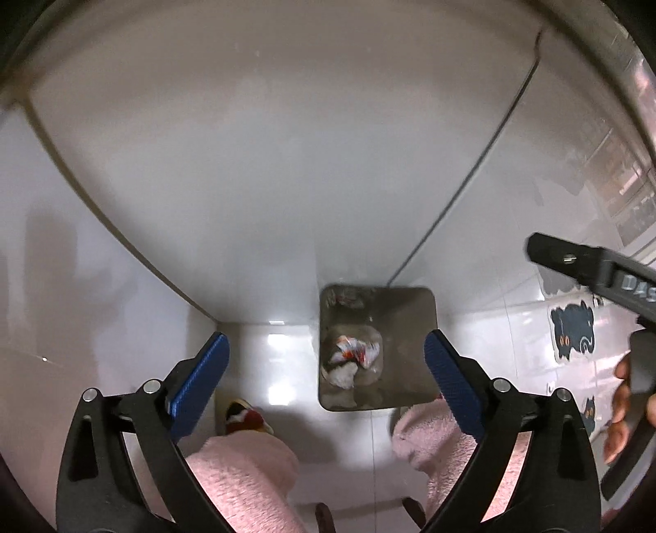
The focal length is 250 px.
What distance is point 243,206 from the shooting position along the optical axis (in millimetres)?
220

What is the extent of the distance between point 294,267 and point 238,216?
0.129 metres

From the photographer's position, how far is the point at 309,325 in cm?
68.9

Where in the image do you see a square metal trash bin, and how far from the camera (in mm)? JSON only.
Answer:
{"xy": [410, 328], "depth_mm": 399}

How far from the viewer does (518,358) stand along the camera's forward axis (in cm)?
69.9

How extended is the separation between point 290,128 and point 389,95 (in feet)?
0.221

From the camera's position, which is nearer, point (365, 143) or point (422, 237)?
point (365, 143)

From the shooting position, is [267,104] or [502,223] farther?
[502,223]

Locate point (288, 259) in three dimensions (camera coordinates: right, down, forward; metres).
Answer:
(-0.051, -0.007, 0.319)

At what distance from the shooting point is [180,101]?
11.3 cm

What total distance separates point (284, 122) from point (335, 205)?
0.320ft

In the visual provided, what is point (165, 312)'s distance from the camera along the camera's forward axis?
35.8cm

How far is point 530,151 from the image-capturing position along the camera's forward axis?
0.147 m

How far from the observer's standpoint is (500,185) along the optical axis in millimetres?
191

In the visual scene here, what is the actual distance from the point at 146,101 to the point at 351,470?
836 mm

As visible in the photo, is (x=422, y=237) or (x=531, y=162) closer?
(x=531, y=162)

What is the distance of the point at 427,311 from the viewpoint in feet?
1.295

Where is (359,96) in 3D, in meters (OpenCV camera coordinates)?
(0.019, -0.101, 0.127)
